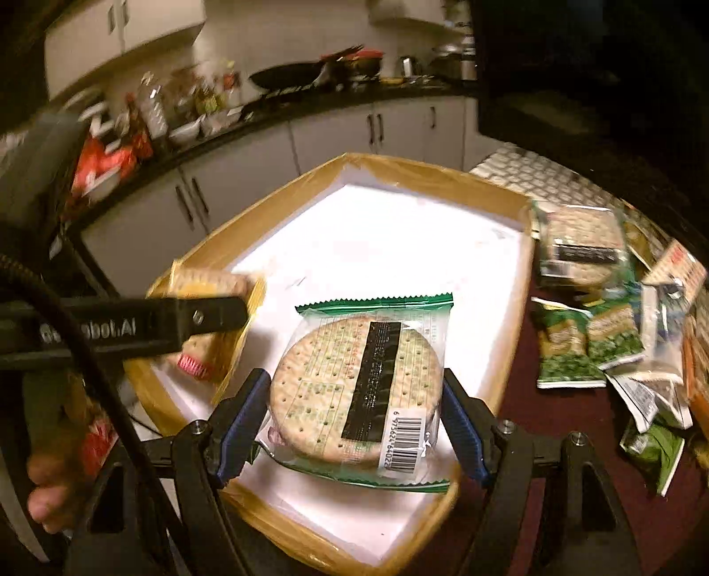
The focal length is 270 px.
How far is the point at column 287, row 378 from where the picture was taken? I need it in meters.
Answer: 0.107 meters
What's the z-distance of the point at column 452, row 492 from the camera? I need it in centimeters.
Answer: 7.6 centimeters
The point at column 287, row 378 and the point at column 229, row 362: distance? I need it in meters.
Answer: 0.044 meters
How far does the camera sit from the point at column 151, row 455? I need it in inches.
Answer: 2.3 inches
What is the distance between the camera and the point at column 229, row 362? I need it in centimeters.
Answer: 13.0 centimeters
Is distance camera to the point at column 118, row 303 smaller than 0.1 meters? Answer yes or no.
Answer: yes
